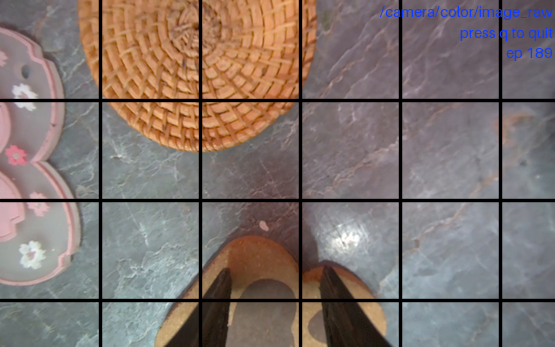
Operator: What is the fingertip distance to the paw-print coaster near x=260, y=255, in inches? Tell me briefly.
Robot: The straight-line distance between the gripper tips and the paw-print coaster near x=260, y=255 is 0.5in.
